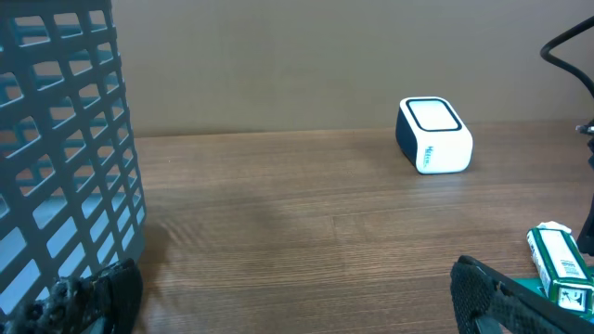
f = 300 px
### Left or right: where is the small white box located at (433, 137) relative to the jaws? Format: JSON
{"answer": "right"}

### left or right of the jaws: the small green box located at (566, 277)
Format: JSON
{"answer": "right"}

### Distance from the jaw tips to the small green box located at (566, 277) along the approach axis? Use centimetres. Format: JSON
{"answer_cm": 11.7}

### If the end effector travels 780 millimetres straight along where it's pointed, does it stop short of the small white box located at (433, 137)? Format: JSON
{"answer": false}

